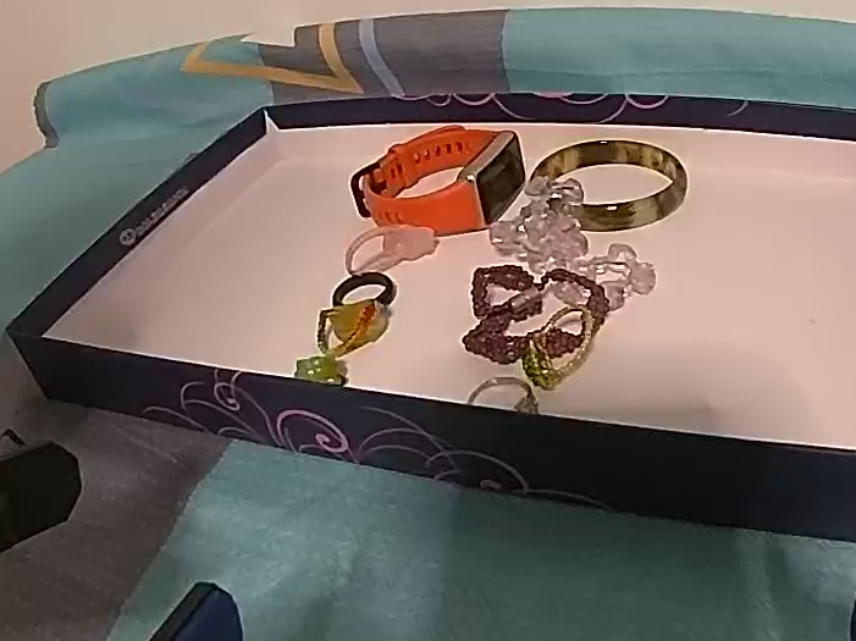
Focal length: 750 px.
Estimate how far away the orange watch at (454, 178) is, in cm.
29.8
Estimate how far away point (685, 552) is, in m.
0.170
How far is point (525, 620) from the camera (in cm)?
16.2
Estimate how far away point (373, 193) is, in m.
0.281
